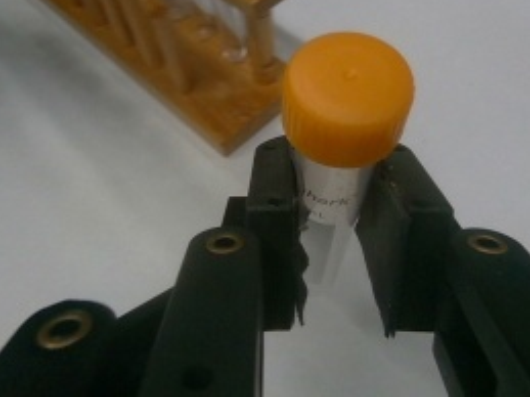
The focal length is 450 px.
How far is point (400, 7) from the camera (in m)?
0.321
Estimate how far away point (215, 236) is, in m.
0.072
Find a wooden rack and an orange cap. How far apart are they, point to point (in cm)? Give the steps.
Wooden rack: at (191, 41), depth ≈ 28.5 cm
Orange cap: at (348, 78), depth ≈ 5.6 cm
Offset across the image ≈ 9.1 cm
Depth offset = 28.5 − 5.6 = 22.9 cm
Straight-line distance = √(offset across the image² + depth offset²) = √(9.1² + 22.9²) = 24.6 cm
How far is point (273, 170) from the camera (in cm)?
8.7
